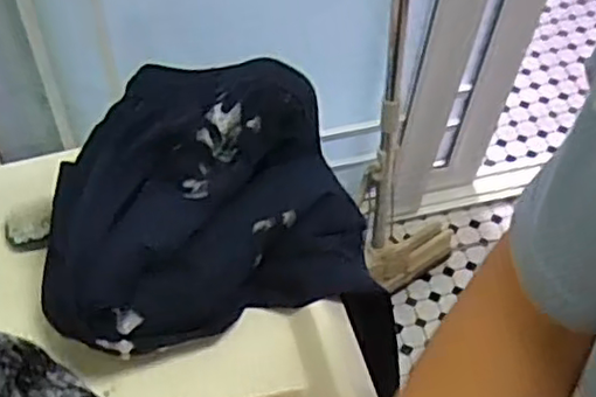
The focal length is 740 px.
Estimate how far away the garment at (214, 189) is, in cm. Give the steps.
Endpoints: (41, 295), (385, 295)
Real size ~ 27.4 cm
Apparent size = 385 - 41 = 344 px
Distance from the camera = focal length * real size / apparent size = 740 * 27.4 / 344 = 58.9 cm
